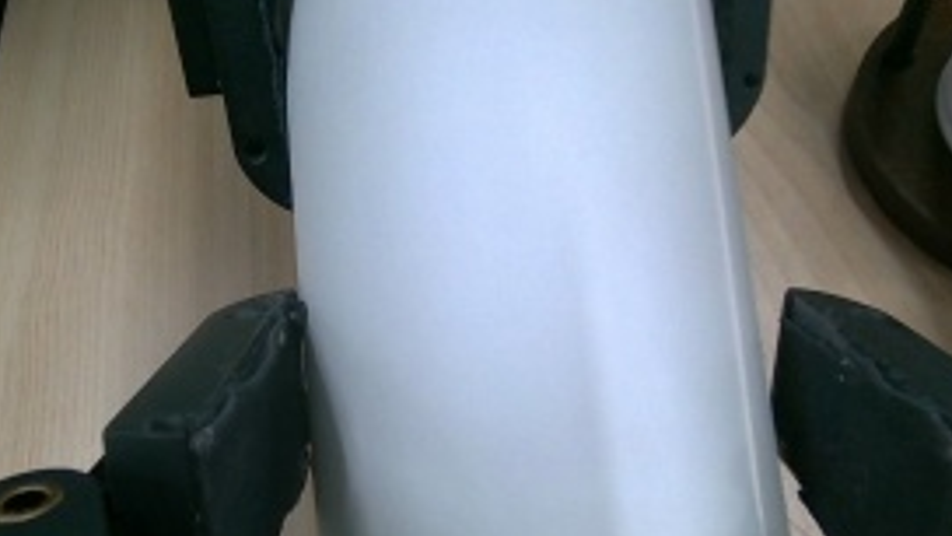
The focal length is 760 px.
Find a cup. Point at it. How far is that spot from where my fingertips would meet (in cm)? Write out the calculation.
Where the fingertips would meet: at (538, 345), depth ≈ 11.2 cm
Cup: at (509, 145), depth ≈ 7.8 cm
Ahead = object depth − fingertip depth = 7.8 − 11.2 = -3.4 cm
Right of the fingertips ≈ -0.6 cm
Down from the fingertips ≈ -2.2 cm
Straight-line distance = √(ahead² + right² + down²) = √((-3.4)² + (-0.6)² + (-2.2)²) = 4.1 cm
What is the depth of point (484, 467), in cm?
7.4
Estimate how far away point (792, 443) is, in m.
0.088
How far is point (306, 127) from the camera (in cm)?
8.9
